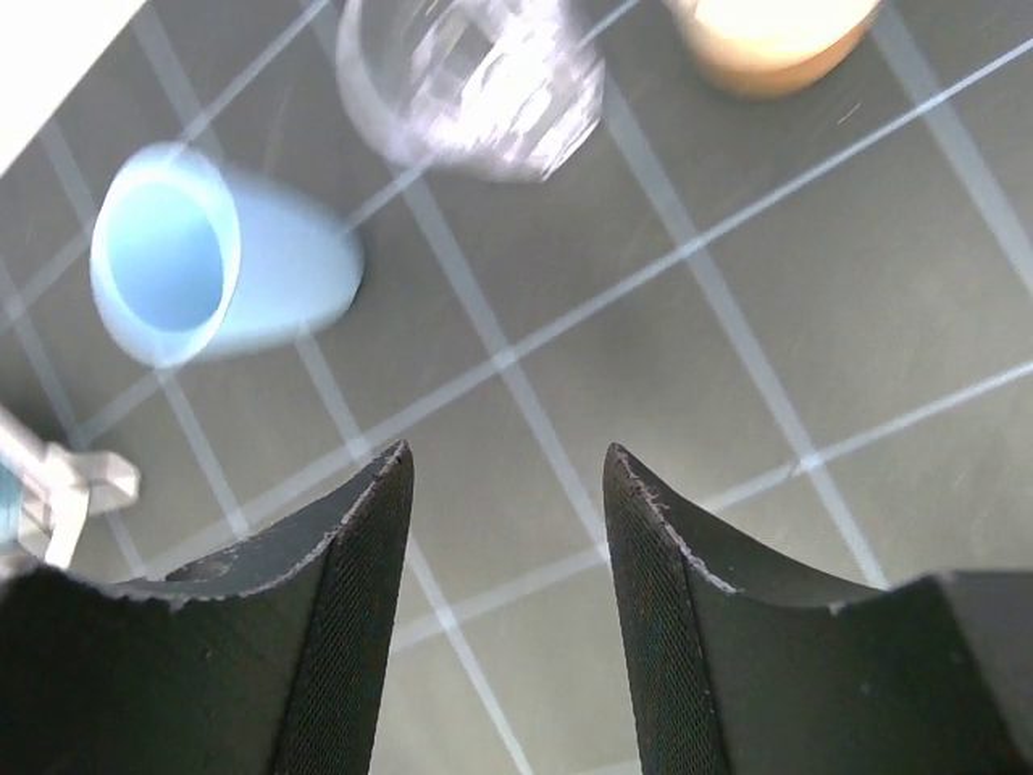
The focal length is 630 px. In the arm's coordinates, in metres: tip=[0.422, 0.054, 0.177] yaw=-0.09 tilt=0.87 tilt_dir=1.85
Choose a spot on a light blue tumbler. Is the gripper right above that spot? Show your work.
Light blue tumbler: pixel (260, 273)
Spot straight below the gripper: (645, 400)
Offset right in the picture ≈ -0.140 m
Offset up in the picture ≈ 0.055 m
Picture right, in the arm's axes = (cos(yaw), sin(yaw)) = (cos(-0.09), sin(-0.09)) = (0.996, -0.090)
Picture up, in the arm's axes = (-sin(yaw), cos(yaw)) = (0.090, 0.996)
Move = offset right × picture right + offset up × picture up = -0.140 × (0.996, -0.090) + 0.055 × (0.090, 0.996) = (-0.134, 0.067) m
Target = tip + move = (0.422, 0.054) + (-0.134, 0.067) = (0.288, 0.121) m
Distance to move = √((-0.134)² + 0.067²) = 0.150 m
Lined up (within 0.02 m)? 0.150 ≥ 0.02, so no
